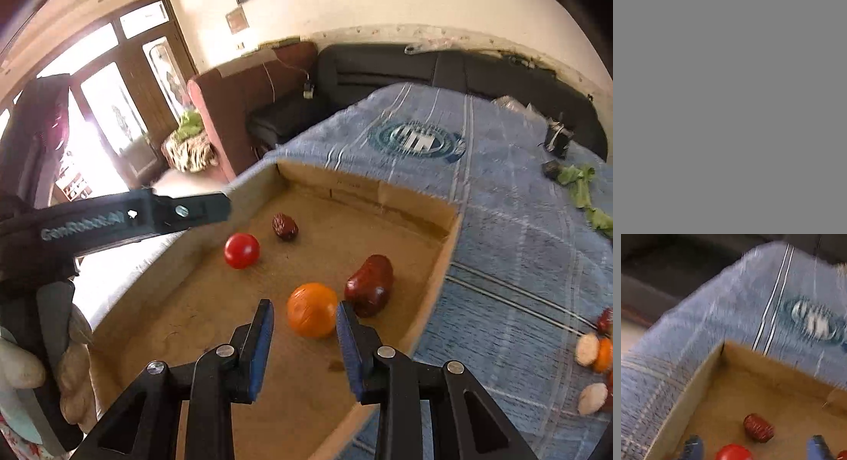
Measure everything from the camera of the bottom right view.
the wrinkled dark date at column 758, row 427 - width = 30 millimeters
the wrinkled dark date at column 758, row 427 vs the black sofa at column 719, row 236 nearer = the wrinkled dark date
